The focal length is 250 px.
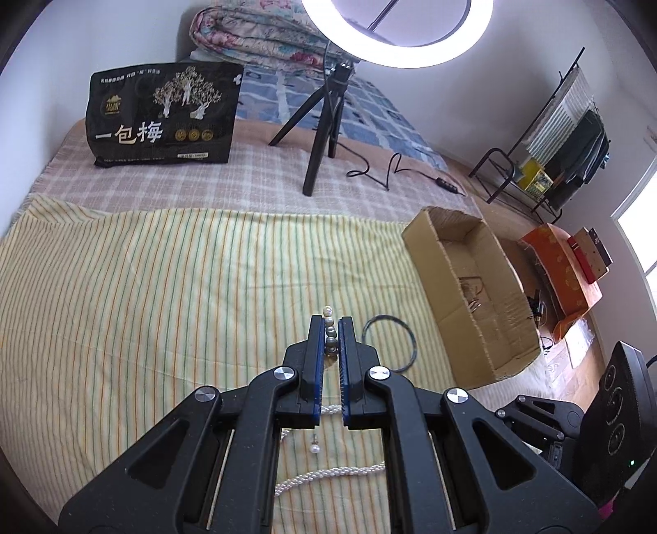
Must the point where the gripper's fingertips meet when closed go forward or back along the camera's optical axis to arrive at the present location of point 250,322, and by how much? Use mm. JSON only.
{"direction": "forward", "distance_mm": 93}

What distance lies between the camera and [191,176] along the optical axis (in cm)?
29.9

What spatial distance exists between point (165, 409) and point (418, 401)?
0.197 meters

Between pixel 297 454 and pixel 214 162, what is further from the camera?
pixel 214 162

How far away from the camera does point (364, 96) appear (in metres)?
0.950

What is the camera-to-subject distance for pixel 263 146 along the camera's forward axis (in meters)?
0.395

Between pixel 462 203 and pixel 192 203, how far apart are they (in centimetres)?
58.2

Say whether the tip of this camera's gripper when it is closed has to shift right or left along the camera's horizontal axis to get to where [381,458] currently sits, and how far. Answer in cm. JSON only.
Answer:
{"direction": "right", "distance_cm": 5.0}

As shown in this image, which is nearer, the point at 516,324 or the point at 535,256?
the point at 516,324

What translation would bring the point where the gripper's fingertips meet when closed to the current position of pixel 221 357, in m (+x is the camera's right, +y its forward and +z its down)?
(-0.094, 0.063, 0.051)

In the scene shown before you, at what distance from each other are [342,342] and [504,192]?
8.517ft

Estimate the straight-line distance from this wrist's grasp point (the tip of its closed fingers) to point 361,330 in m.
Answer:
0.141

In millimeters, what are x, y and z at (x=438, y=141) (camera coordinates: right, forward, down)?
(883, 1756, -948)

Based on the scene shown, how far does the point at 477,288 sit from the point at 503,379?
0.631ft

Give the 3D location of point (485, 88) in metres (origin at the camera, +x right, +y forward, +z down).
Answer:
(1.180, 1.310, -1.290)

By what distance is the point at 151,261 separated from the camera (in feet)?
0.694

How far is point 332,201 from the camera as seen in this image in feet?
1.210

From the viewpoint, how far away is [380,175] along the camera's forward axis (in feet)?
1.564

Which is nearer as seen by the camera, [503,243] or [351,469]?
[351,469]

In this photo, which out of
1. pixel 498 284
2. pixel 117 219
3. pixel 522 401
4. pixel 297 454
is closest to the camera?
pixel 522 401

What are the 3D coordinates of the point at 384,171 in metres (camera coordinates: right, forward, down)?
(0.113, 0.490, -0.179)

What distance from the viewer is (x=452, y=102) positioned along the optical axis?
1.446 metres

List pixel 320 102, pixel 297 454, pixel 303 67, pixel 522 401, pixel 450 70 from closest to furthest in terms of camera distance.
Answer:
pixel 522 401 < pixel 297 454 < pixel 320 102 < pixel 303 67 < pixel 450 70

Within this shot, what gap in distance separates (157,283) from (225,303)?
0.074 meters

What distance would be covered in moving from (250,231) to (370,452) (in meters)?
0.271

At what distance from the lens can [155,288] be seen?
0.200 meters

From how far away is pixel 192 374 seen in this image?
174mm
